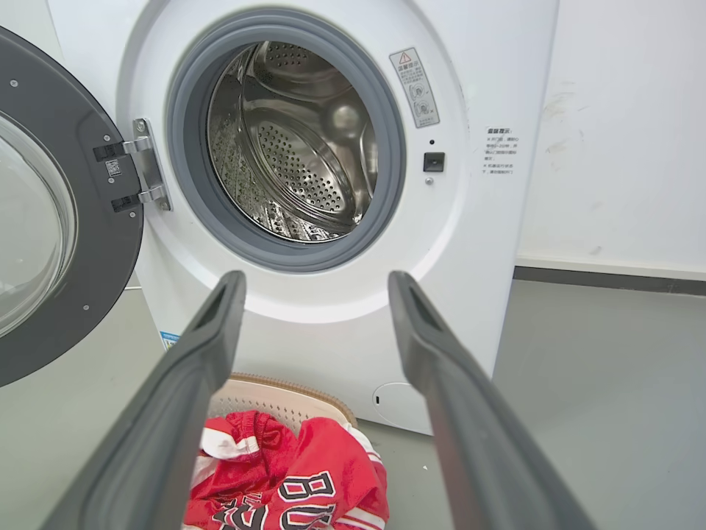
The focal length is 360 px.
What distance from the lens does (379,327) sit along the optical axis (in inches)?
21.03

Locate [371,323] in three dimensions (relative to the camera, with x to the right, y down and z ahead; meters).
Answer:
(0.025, 0.085, 0.535)

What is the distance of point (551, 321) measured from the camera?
0.94 meters

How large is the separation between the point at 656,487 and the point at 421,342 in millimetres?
739

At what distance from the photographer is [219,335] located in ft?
0.28

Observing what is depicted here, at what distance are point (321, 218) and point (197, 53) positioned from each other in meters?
0.51

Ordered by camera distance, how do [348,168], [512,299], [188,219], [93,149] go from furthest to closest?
1. [512,299]
2. [348,168]
3. [188,219]
4. [93,149]

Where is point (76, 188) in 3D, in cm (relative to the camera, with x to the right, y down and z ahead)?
(-36.1, -10.1, 43.0)

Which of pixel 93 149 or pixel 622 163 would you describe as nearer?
pixel 93 149

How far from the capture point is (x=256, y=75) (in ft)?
2.58

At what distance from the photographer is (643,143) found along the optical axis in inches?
34.12

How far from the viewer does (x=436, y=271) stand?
0.47m

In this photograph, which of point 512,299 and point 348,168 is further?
point 512,299

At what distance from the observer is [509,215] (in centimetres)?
41.1

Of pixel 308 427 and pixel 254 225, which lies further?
pixel 254 225

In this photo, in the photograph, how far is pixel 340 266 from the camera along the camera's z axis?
524 mm

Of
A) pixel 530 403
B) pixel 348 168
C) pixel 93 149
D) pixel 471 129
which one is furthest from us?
pixel 348 168

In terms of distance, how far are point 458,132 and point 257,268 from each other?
0.34 m

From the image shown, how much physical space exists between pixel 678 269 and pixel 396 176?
37.26 inches

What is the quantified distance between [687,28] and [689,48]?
4.0 cm

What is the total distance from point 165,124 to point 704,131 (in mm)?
1082

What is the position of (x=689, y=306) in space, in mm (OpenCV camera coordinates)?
(829, 103, 959)

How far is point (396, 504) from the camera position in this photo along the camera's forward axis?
1.831 feet
